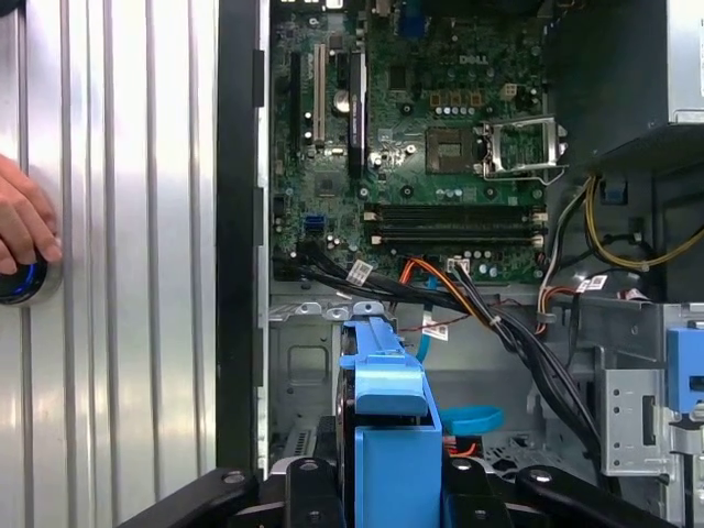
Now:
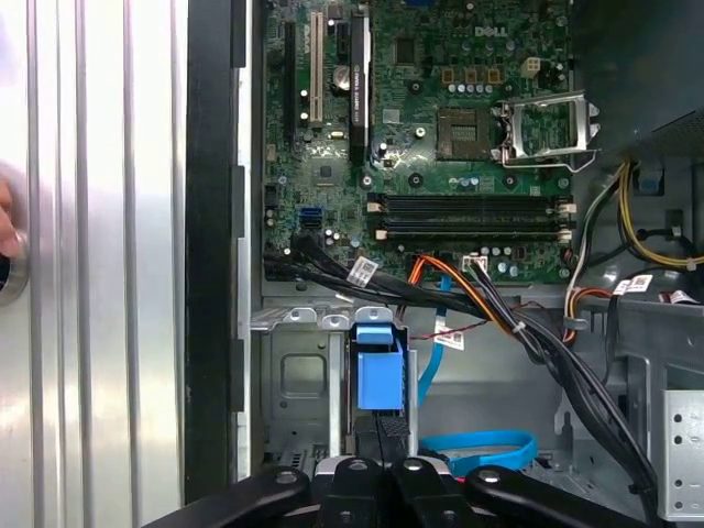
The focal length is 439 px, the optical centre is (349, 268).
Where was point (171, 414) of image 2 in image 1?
[189, 399]
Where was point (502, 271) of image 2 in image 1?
[482, 272]
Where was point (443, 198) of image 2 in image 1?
[431, 207]
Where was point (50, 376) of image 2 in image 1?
[81, 366]
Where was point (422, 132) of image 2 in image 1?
[413, 149]
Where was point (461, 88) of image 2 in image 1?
[447, 110]
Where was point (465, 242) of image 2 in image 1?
[450, 246]
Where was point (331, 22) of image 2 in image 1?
[332, 52]
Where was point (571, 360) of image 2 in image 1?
[539, 349]
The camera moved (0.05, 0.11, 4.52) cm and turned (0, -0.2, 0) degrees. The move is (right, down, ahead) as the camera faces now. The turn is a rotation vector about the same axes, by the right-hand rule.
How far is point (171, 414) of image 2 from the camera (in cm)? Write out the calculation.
Match in image 1: (189, 399)
Lens distortion: small
Without the rotation = (189, 399) rotated by (0, 0.2, 0) degrees = (191, 399)
Disparity in x = 191 - 171 = 20 px
Pixels from centre = 191 - 349 = -158 px
Depth = (focal length * move right - pixels from centre * move ahead) / disparity = (439 * 0.05 - (-158) * 4.52) / 20 = (21.95 - (-714.16)) / 20 = 736.11 / 20 = 36.8 cm
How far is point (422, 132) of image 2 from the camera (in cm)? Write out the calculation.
Match in image 1: (413, 149)
Lens distortion: small
Without the rotation = (413, 149) rotated by (0, 0.2, 0) degrees = (415, 149)
Disparity in y = 149 - 132 = 17 px
Pixels from centre = 149 - 268 = -119 px
Depth = (focal length * move down - pixels from centre * move ahead) / disparity = (439 * 0.11 - (-119) * 4.52) / 17 = (48.29 - (-537.88)) / 17 = 586.17 / 17 = 34.5 cm
